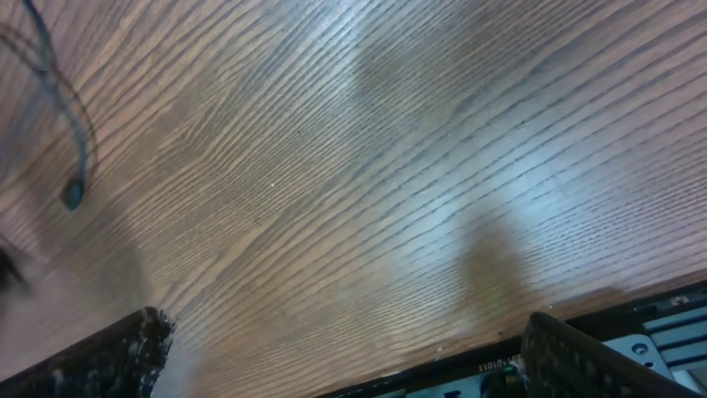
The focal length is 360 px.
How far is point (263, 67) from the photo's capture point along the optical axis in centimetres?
22.7

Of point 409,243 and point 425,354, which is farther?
point 425,354

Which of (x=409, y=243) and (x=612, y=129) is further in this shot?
(x=409, y=243)

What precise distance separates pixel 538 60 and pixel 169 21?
22.2 cm

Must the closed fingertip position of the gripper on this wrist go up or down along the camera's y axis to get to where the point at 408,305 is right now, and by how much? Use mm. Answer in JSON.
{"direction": "down", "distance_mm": 59}

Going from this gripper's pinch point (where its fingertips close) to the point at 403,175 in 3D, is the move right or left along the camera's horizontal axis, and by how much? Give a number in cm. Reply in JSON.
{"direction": "right", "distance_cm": 3.7}

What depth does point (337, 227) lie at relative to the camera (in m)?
0.280

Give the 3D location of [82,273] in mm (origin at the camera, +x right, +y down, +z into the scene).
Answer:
(-279, 79, 369)

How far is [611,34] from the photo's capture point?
7.30 inches

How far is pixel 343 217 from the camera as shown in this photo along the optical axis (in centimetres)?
27.5

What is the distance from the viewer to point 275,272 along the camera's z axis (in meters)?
0.318

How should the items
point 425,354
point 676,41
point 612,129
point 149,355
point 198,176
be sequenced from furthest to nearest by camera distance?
point 425,354
point 198,176
point 612,129
point 676,41
point 149,355

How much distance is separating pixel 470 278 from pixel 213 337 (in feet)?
0.910

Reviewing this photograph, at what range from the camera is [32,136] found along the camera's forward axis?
0.288m

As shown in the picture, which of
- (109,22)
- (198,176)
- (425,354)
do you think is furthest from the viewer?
(425,354)

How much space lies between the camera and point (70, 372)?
0.201 ft

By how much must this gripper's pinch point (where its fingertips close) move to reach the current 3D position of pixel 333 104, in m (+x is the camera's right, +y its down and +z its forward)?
(-0.011, -0.095, 0.136)

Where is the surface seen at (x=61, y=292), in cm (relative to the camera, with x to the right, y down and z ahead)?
(-32.0, 10.5, 39.3)

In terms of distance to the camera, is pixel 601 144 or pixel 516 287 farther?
pixel 516 287

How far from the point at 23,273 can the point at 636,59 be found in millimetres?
569

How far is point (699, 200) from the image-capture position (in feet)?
0.723

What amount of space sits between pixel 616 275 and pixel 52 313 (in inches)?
22.61

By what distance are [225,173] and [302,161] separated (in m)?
0.063

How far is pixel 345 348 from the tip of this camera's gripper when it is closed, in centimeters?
28.5

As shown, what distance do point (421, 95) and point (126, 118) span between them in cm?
21.5

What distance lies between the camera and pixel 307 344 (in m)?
0.362

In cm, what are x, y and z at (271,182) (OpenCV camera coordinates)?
(-6.0, -1.1, 27.0)
